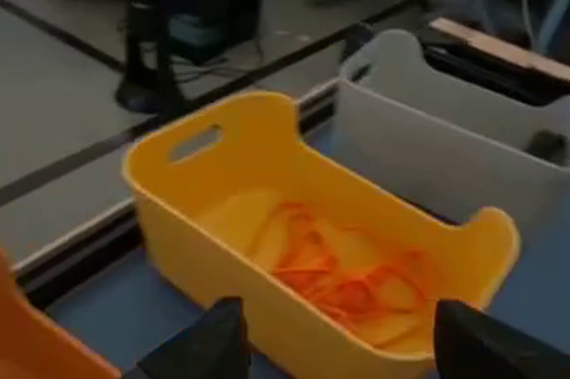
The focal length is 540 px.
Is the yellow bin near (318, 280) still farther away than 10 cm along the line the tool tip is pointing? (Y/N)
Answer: Y
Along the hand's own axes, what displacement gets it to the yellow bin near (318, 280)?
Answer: Go 0.3 cm right, 9.0 cm down and 21.5 cm forward.
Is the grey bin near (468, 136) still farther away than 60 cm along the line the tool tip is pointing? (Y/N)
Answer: N
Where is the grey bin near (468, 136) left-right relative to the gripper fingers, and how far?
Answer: Maybe 10.8 cm right.
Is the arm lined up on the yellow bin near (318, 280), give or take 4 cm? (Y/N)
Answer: N
